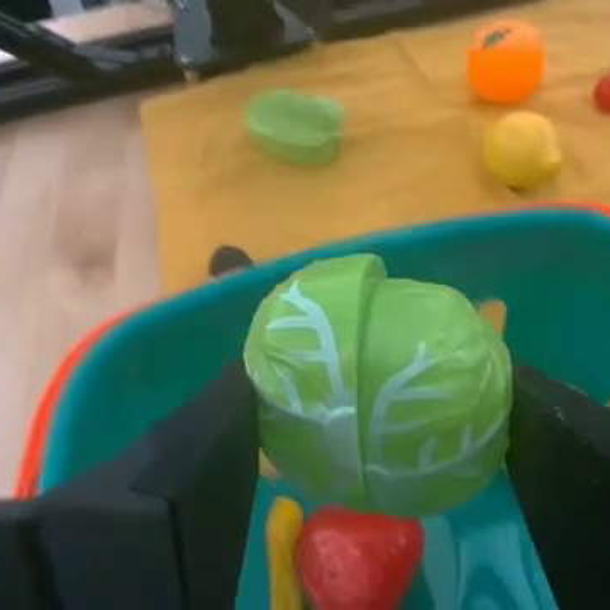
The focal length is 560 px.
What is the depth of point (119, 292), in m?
0.341
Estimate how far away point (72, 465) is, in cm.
17.8
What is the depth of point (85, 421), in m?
0.186
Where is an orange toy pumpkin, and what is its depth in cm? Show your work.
Position in the image: (505, 60)
Edges: (468, 61), (543, 61)
Size in pixels = 543 - 468 = 75 px
Real size: about 4.9 cm
Distance = focal length * real size / size in pixels = 560 * 4.9 / 75 = 36.6 cm
